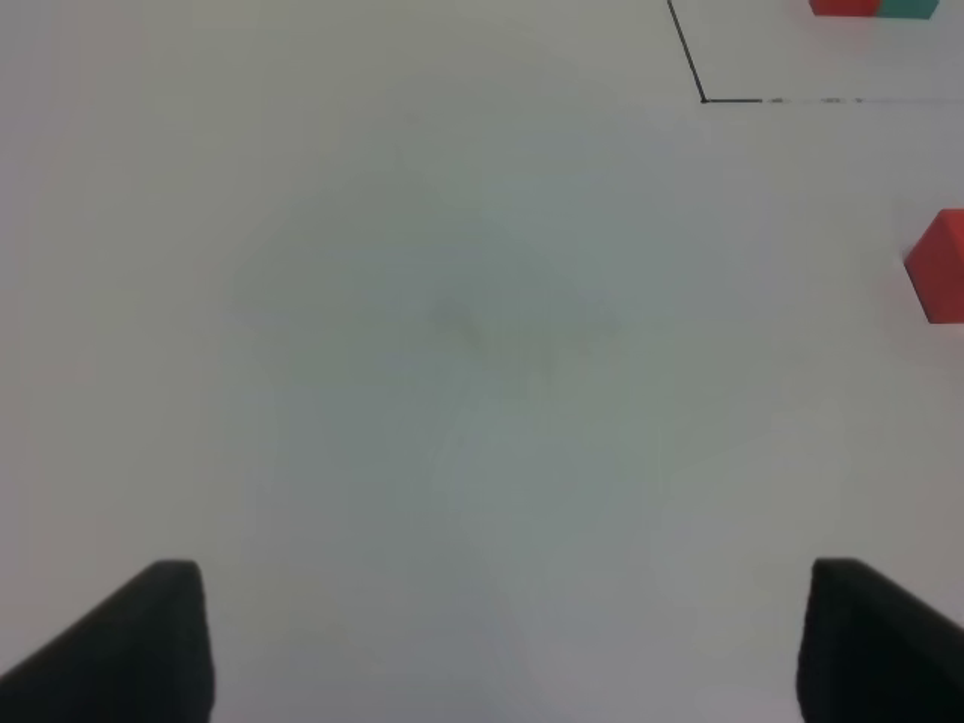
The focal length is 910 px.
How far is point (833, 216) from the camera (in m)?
0.478
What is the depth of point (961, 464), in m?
0.400
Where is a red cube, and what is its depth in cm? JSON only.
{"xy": [936, 262], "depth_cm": 44.4}
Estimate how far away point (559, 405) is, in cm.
40.5
